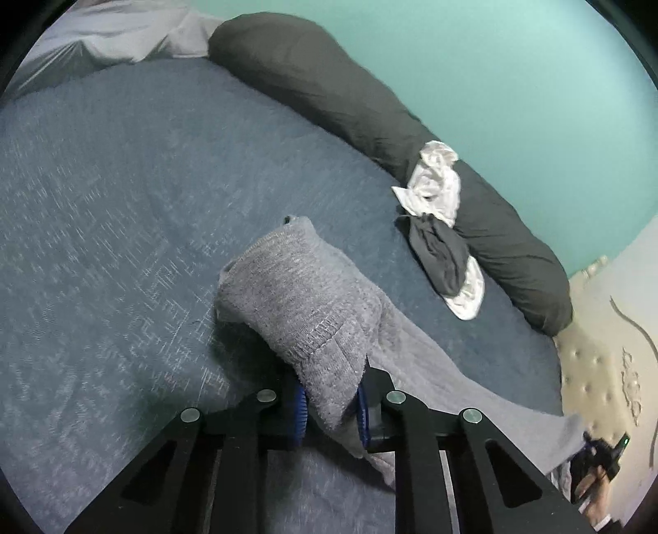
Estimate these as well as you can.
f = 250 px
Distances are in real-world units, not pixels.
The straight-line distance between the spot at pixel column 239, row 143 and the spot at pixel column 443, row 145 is 53 centimetres.
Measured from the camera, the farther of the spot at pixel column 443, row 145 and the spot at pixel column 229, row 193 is the spot at pixel column 443, row 145.
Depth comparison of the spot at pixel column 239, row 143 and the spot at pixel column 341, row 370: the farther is the spot at pixel column 239, row 143.
